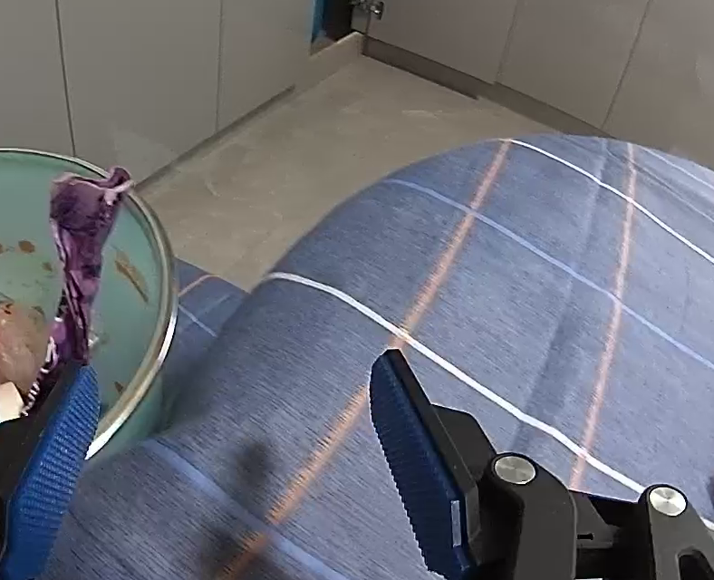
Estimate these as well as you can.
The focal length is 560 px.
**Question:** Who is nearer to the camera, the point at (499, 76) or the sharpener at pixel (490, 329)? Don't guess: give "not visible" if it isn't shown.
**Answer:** not visible

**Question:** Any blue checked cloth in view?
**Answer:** yes

